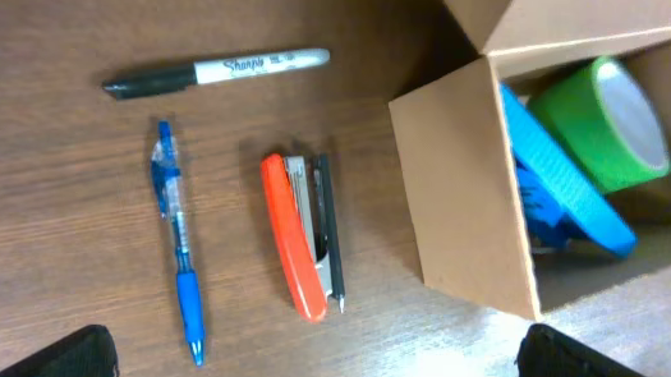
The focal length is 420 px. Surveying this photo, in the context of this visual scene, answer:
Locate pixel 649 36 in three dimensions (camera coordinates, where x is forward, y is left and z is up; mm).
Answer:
(253, -187, 91)

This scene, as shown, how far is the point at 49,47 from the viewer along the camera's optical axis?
22.6 cm

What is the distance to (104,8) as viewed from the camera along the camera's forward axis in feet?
0.774

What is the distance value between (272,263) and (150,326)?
0.081 meters

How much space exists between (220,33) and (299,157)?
9.2cm

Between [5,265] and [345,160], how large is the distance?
0.676 ft

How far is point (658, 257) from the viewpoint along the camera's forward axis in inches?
10.14

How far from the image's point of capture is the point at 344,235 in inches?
11.09

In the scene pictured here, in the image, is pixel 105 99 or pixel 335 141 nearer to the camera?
pixel 105 99

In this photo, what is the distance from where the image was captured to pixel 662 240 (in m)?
0.283

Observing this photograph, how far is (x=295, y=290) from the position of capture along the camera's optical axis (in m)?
0.251

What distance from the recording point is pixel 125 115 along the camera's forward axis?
0.238m

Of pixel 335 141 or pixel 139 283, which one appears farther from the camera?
pixel 335 141

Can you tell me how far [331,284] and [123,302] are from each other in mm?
123

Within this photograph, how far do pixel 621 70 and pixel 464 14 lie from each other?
16.8cm

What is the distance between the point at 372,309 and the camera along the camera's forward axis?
287 millimetres

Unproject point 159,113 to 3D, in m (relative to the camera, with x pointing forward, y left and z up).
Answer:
(0.244, 0.105, 0.045)

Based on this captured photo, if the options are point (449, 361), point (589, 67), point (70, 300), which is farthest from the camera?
point (449, 361)

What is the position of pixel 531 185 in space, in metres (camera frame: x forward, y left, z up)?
(0.251, -0.116, 0.001)

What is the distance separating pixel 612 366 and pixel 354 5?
0.270 metres

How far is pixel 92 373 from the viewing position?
0.084m

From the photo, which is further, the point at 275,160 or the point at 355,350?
the point at 355,350

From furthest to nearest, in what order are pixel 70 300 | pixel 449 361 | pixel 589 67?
1. pixel 449 361
2. pixel 589 67
3. pixel 70 300
